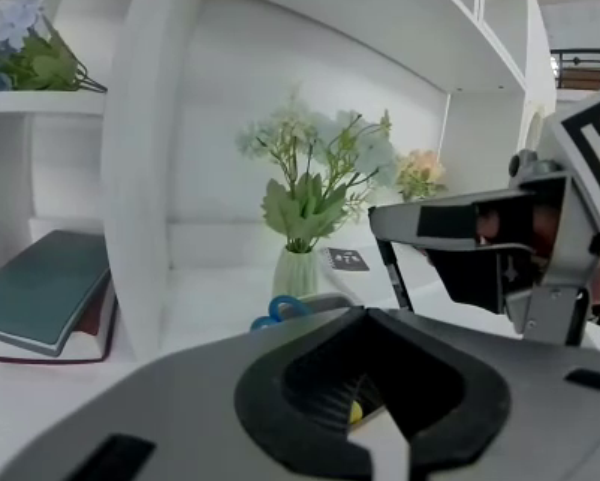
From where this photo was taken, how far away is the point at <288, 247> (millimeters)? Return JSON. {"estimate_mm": 258}
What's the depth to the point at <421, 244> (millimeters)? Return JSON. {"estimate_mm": 125}
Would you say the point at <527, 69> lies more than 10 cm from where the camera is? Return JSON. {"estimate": true}
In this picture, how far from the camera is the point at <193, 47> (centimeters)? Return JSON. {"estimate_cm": 29.9}
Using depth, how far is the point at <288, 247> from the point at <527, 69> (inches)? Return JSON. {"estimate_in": 27.1}
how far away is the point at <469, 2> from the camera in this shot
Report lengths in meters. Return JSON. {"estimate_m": 0.171}
